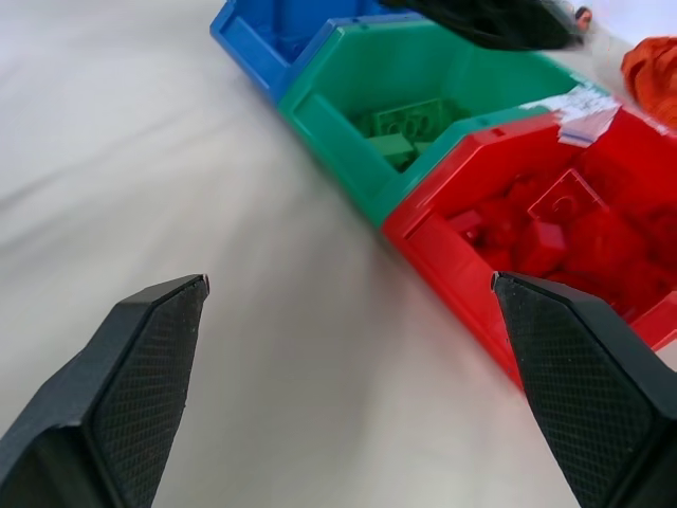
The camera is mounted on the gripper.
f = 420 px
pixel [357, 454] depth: 175 millimetres.
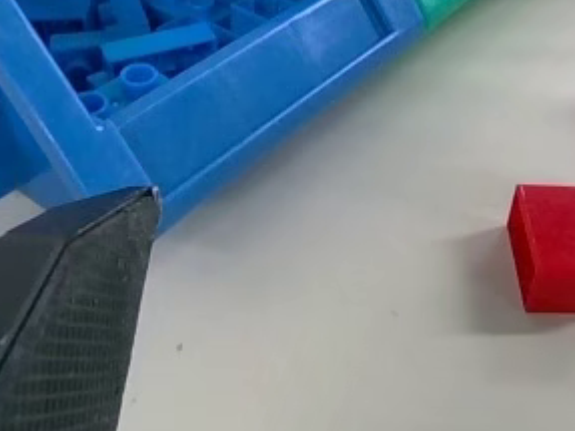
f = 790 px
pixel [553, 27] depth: 291 millimetres.
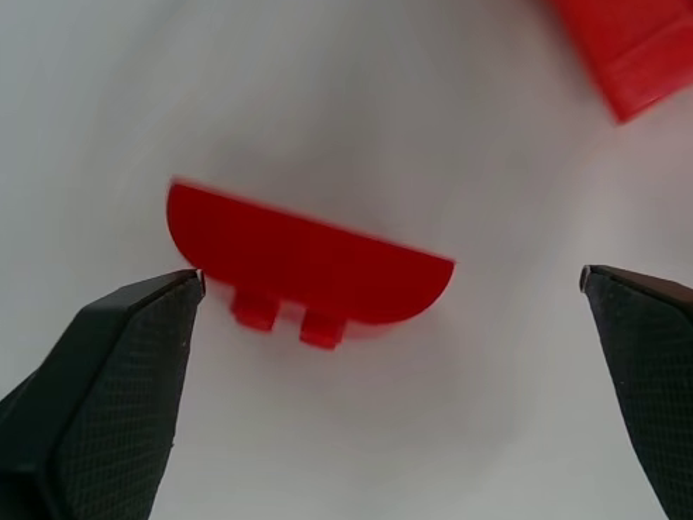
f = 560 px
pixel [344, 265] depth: 130 millimetres.
